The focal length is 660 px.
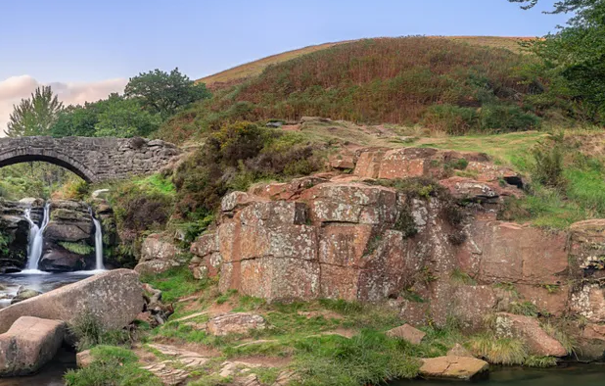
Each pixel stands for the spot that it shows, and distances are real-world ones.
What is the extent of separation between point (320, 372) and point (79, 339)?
4547mm

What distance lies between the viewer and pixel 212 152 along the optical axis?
1606 cm

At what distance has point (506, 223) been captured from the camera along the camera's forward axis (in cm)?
1276

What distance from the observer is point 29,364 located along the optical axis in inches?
402

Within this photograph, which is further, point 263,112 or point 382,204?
point 263,112

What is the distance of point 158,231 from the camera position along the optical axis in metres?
16.1

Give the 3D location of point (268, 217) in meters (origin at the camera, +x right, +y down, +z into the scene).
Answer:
(-0.67, 0.47, 12.75)

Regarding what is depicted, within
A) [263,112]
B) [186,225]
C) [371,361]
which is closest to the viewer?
[371,361]

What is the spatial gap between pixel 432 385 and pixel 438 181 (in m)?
4.48

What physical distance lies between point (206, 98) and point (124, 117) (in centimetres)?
516

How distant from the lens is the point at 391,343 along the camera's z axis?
1116 centimetres

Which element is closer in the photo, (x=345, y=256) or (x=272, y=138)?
(x=345, y=256)

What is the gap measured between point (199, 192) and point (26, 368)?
6.34 meters

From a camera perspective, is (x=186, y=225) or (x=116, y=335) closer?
(x=116, y=335)

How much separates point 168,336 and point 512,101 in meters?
21.7

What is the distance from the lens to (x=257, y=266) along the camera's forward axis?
1268 cm

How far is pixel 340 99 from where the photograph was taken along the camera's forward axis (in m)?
30.3

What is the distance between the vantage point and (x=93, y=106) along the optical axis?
4352 centimetres

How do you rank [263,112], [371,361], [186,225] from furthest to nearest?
1. [263,112]
2. [186,225]
3. [371,361]

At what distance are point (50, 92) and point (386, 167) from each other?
127 feet

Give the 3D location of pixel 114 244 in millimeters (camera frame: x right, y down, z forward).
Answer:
(-6741, 1839, 23094)

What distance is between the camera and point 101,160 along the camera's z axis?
95.9 ft

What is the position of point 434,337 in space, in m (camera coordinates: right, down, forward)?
(2.26, 2.53, 11.66)
